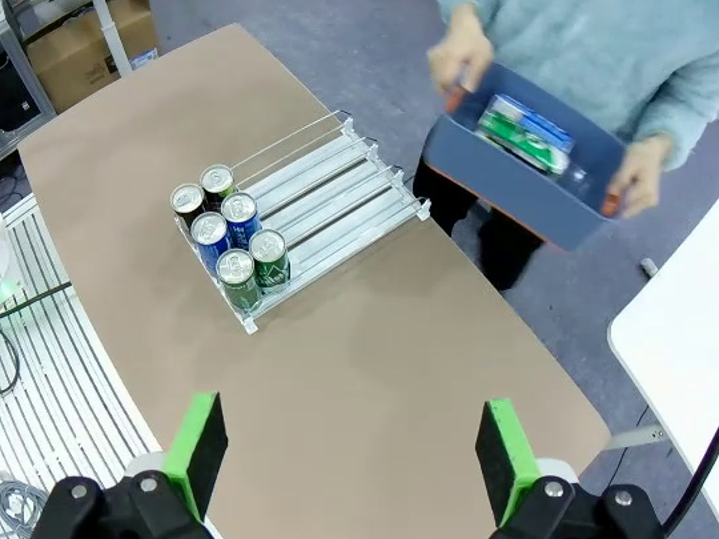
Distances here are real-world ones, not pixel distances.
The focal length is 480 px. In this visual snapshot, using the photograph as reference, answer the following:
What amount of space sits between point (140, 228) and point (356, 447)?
1.735ft

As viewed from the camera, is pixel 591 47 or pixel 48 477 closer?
pixel 591 47

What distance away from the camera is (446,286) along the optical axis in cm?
80.0

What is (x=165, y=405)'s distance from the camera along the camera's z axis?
26.78 inches

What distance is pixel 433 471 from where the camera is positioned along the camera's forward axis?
2.223 ft

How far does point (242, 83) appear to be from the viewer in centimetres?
94.5

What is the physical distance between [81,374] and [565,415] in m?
0.891

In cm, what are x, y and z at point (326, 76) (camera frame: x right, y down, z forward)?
(-14.9, -91.2, 213.3)

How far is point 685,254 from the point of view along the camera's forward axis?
35.20 inches

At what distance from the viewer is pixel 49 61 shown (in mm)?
1599

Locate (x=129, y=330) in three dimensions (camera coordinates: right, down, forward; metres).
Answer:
(-0.377, 0.101, 0.720)

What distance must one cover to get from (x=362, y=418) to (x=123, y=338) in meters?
0.409

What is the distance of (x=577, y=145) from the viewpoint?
2.534 ft

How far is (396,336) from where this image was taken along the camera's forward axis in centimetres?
75.8

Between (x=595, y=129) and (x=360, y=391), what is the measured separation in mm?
588

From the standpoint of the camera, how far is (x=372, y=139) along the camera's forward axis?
79.57 inches

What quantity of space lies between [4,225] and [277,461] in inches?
33.39

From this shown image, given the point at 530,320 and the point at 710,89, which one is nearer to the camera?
the point at 710,89

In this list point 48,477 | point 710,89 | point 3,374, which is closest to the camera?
point 710,89

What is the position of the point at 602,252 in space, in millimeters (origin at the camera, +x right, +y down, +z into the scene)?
(1075, -77, 1930)

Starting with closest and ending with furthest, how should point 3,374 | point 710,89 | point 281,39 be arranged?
point 710,89, point 3,374, point 281,39

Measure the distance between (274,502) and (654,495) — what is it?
1.712 metres

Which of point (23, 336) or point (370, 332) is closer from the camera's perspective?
point (370, 332)
